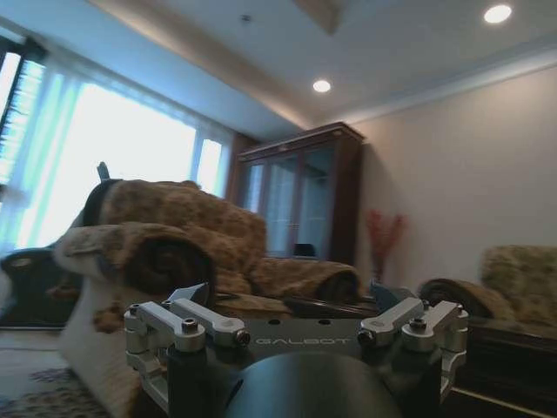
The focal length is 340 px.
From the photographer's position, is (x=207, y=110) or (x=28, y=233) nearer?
(x=28, y=233)

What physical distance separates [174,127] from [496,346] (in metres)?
3.989

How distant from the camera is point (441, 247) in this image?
272.6cm

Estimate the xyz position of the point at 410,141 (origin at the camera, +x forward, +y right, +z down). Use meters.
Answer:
(3.170, 1.282, -0.656)

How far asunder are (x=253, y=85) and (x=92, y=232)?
2.664 metres

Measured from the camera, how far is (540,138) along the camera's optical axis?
2410 millimetres

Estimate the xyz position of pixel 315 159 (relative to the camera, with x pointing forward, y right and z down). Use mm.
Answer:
(3462, 429, -526)

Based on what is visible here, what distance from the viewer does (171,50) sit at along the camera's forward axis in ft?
9.548

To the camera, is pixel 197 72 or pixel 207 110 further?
pixel 207 110

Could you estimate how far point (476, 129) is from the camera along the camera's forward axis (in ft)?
9.040

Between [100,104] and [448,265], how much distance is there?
3584 mm

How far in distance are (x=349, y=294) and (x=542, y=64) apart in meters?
2.372

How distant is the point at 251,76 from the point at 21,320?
111.29 inches

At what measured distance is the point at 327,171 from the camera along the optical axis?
3.308 meters

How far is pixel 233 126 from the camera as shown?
4347 millimetres

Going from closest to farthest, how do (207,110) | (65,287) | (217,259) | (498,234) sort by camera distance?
1. (65,287)
2. (217,259)
3. (498,234)
4. (207,110)

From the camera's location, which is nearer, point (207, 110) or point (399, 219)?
point (399, 219)

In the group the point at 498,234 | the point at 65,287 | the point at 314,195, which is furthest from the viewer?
the point at 314,195

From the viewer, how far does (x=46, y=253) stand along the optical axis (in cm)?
232.9

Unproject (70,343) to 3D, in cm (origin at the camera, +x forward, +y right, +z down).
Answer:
(151.2, -90.2, 58.9)

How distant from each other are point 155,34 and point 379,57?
1924 mm

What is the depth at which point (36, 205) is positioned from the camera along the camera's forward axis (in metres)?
3.066

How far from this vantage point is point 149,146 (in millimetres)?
3798
